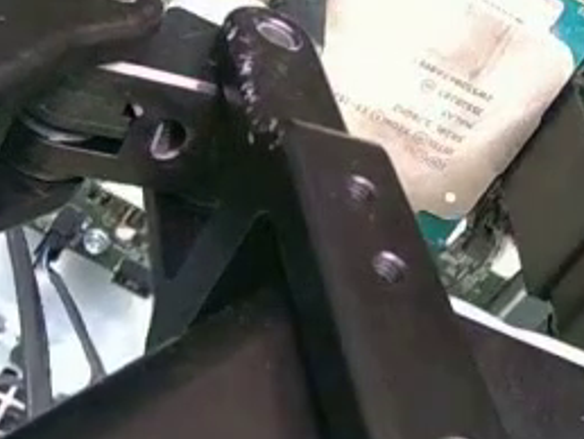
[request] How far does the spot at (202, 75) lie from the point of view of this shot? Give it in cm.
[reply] 11.0
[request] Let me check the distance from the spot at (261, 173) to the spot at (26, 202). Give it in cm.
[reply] 2.9
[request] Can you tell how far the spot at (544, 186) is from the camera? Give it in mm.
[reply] 143
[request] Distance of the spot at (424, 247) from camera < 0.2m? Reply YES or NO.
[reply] YES
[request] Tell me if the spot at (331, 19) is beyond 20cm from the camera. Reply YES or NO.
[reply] NO
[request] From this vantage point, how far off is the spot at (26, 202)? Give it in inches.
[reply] 4.1
